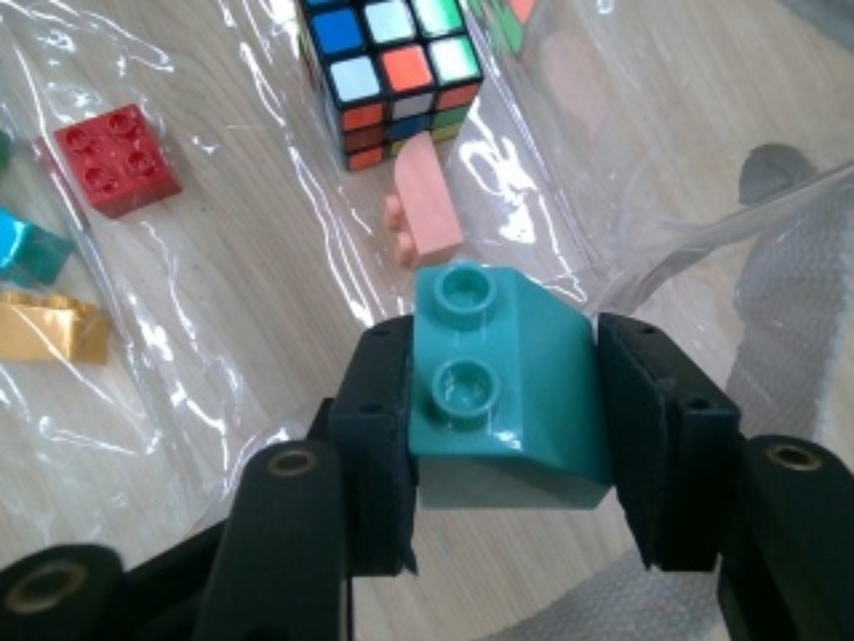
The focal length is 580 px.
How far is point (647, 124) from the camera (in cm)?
28.8
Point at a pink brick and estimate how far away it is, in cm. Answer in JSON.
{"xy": [428, 206], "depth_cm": 22.8}
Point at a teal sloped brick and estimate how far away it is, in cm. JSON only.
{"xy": [503, 388], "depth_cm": 8.5}
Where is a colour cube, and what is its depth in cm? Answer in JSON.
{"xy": [390, 62], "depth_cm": 20.4}
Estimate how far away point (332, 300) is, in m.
0.249
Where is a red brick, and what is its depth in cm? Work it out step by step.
Pixel: (116, 158)
Opposite edges: (78, 180), (157, 142)
Apparent size = √((157 − 78)² + (180 − 142)²) = 88 px
Real size ≈ 3.1 cm
Distance = focal length × real size / apparent size = 580 × 3.1 / 88 = 20.4 cm
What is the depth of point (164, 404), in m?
0.232
